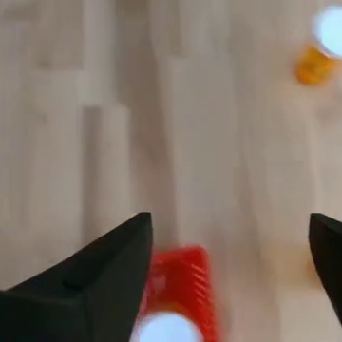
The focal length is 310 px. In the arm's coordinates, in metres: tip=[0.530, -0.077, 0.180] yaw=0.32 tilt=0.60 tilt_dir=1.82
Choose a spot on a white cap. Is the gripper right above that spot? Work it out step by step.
White cap: pixel (165, 329)
Where the gripper would land: (208, 237)
Error right in the picture ≈ -0.032 m
Error up in the picture ≈ -0.062 m
Picture right, in the arm's axes = (cos(yaw), sin(yaw)) = (cos(0.32), sin(0.32)) = (0.949, 0.315)
Picture up, in the arm's axes = (-sin(yaw), cos(yaw)) = (-0.315, 0.949)
Move = error right * picture right + error up * picture up = -0.032 * (0.949, 0.315) + (-0.062) * (-0.315, 0.949) = (-0.011, -0.069) m
Target = tip + move = (0.530, -0.077) + (-0.011, -0.069) = (0.519, -0.146) m
Distance to move = sqrt((-0.011)^2 + (-0.069)^2) = 0.070 m
Lined up (within 0.02 m)? 0.070 >= 0.02, so no
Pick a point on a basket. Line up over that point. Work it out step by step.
Basket: pixel (181, 275)
Where the gripper would land: (208, 237)
Error right in the picture ≈ -0.024 m
Error up in the picture ≈ -0.031 m
Picture right, in the arm's axes = (cos(yaw), sin(yaw)) = (cos(0.32), sin(0.32)) = (0.949, 0.315)
Picture up, in the arm's axes = (-sin(yaw), cos(yaw)) = (-0.315, 0.949)
Move = error right * picture right + error up * picture up = -0.024 * (0.949, 0.315) + (-0.031) * (-0.315, 0.949) = (-0.013, -0.037) m
Target = tip + move = (0.530, -0.077) + (-0.013, -0.037) = (0.517, -0.114) m
Distance to move = sqrt((-0.013)^2 + (-0.037)^2) = 0.039 m
Already lined up (within 0.02 m)? 0.039 >= 0.02, so no
